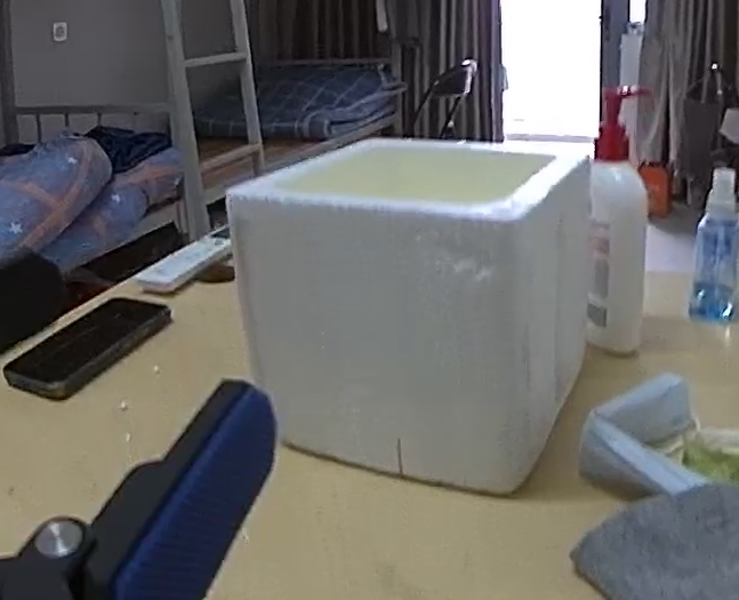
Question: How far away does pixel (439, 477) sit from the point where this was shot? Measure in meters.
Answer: Approximately 0.391 meters.

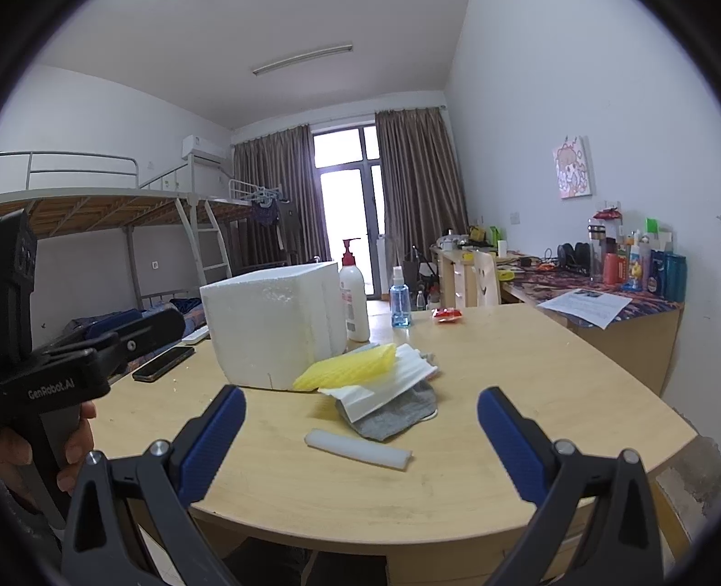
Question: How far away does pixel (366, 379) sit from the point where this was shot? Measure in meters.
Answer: Approximately 0.280 meters.

